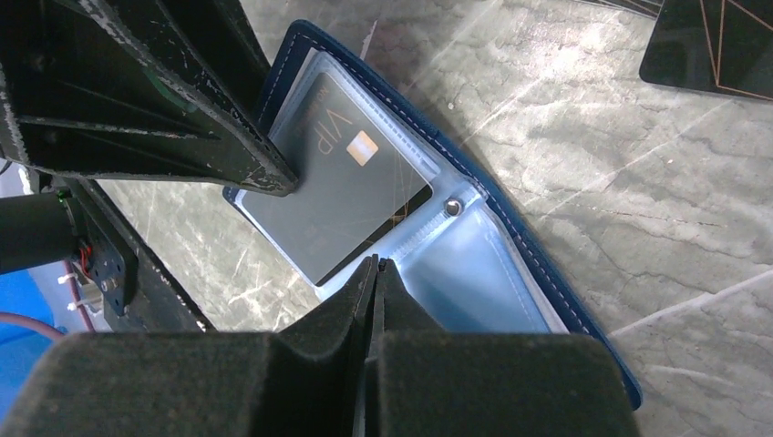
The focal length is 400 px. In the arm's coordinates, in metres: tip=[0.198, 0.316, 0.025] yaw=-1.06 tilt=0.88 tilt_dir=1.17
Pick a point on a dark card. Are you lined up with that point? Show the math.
Dark card: pixel (363, 188)
Going straight down, the gripper lands at: (402, 255)
Offset right in the picture ≈ -0.005 m
Offset up in the picture ≈ 0.029 m
Picture right, in the arm's axes = (cos(yaw), sin(yaw)) = (cos(-1.06), sin(-1.06)) = (0.489, -0.872)
Picture up, in the arm's axes = (-sin(yaw), cos(yaw)) = (0.872, 0.489)
Move = offset right · picture right + offset up · picture up = -0.005 · (0.489, -0.872) + 0.029 · (0.872, 0.489) = (0.023, 0.019) m
Goal = tip + move = (0.198, 0.316) + (0.023, 0.019) = (0.221, 0.335) m
Length of the move = √(0.023² + 0.019²) = 0.030 m
Lined up (within 0.02 m)? 0.030 ≥ 0.02, so no
